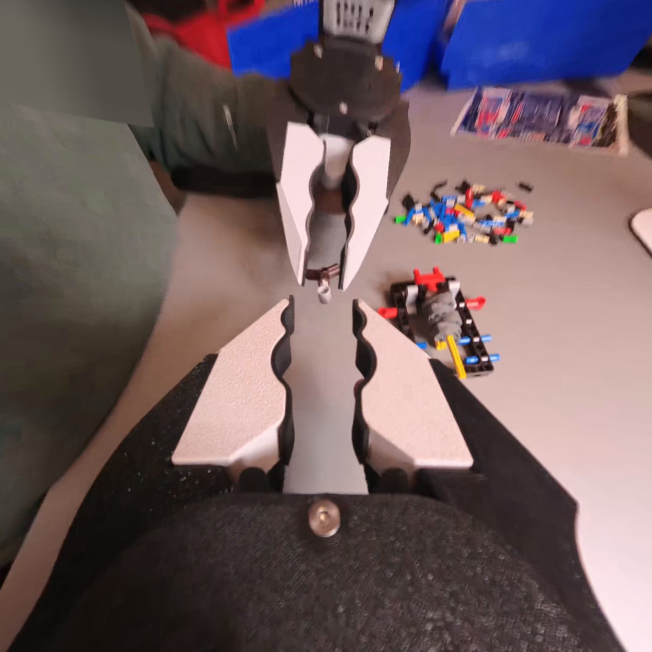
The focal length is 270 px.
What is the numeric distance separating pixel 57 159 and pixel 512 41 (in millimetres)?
589

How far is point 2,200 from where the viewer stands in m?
0.159

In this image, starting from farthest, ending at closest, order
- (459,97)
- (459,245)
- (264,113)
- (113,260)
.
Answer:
(459,97) → (264,113) → (459,245) → (113,260)

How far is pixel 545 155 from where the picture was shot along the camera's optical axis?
337mm

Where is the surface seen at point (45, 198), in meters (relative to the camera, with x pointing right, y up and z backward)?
(-0.185, 0.084, -0.180)

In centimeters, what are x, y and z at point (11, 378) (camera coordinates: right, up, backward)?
(-17.9, -3.0, -15.6)

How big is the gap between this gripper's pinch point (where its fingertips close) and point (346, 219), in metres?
0.065

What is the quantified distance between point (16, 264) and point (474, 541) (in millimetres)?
249

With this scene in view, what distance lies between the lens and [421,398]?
0.079m

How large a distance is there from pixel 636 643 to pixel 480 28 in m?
0.632

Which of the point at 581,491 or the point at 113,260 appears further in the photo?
the point at 113,260

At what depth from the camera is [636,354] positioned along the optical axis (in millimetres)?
195

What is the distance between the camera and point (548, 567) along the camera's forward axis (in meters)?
0.047

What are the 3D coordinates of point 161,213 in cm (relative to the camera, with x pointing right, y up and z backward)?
(-17.0, 11.6, -28.3)

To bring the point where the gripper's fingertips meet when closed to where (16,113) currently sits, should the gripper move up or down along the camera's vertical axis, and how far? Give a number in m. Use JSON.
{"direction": "up", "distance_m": 0.116}

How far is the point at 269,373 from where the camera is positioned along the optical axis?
0.283ft

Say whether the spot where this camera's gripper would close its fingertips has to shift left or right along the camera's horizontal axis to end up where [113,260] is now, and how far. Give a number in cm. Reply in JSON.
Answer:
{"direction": "left", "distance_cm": 17.1}

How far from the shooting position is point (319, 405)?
0.197 meters

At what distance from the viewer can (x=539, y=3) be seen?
0.366m

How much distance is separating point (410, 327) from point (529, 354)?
0.088 meters

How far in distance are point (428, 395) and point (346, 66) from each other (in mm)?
214

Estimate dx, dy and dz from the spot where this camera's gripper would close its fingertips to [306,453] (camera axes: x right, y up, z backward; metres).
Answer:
(-0.013, -0.098, -0.028)

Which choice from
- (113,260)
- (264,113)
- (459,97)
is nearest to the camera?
(113,260)

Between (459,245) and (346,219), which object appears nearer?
(346,219)

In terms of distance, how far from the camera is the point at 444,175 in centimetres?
33.5

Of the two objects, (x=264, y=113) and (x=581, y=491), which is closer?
(x=581, y=491)

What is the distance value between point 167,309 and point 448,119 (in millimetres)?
469
